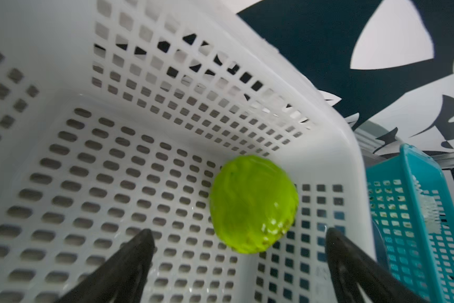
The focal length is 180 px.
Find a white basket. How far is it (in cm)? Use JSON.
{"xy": [104, 152], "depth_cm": 13.3}
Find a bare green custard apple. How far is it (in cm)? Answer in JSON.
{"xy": [253, 194], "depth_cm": 12.8}
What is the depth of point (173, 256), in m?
0.145
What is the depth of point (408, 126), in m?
0.361
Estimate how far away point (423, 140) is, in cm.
42.8
